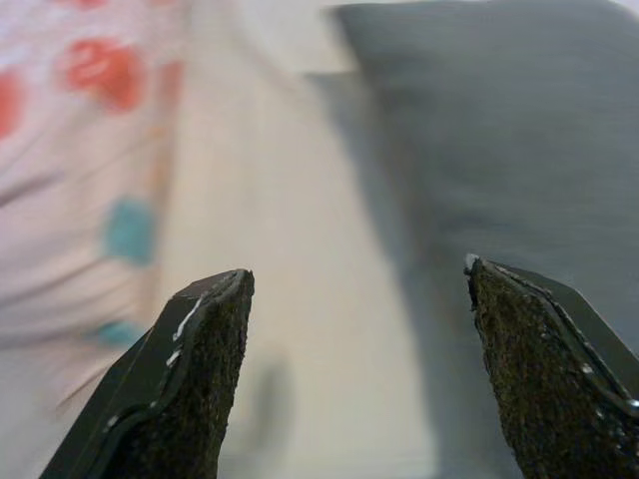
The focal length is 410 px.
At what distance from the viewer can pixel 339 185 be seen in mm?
342

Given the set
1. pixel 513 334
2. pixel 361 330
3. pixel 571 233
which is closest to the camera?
pixel 513 334

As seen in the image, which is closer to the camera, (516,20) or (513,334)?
(513,334)

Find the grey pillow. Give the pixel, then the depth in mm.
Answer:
(499, 131), 236 mm

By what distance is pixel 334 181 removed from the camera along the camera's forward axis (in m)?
0.344

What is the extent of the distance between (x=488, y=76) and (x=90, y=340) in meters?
0.310

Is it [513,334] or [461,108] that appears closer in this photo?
[513,334]

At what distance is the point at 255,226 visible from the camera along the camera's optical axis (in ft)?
1.077

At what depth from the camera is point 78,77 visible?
0.937 ft

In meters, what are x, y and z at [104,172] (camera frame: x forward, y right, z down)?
(0.276, -0.152, -0.048)

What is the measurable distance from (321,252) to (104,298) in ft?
0.503

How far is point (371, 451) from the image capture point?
24.7 cm

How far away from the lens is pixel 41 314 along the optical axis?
24.5cm

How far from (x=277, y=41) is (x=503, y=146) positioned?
1.027ft

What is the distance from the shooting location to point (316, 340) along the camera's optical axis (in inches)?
11.07

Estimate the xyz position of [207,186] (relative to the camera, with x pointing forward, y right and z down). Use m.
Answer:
(0.351, -0.103, -0.049)

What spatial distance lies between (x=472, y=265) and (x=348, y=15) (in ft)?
0.941

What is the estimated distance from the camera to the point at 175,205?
344 millimetres
